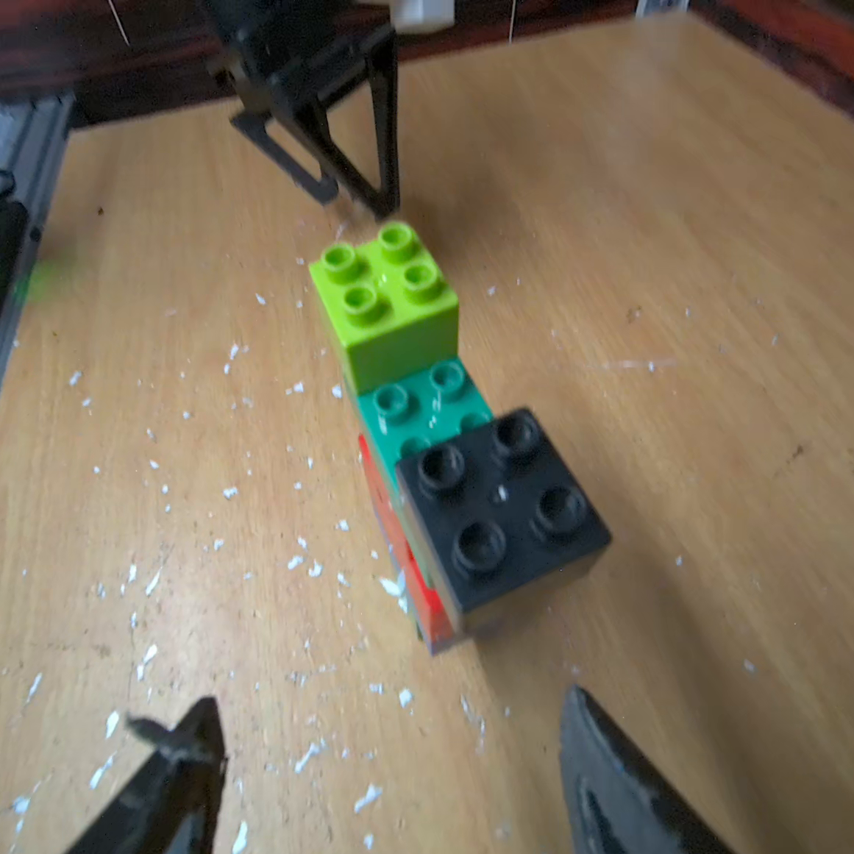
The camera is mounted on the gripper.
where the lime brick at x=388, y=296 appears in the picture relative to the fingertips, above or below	Above.
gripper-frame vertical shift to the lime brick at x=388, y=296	Up 0.06 meters.
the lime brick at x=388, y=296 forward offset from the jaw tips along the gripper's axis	0.07 meters.
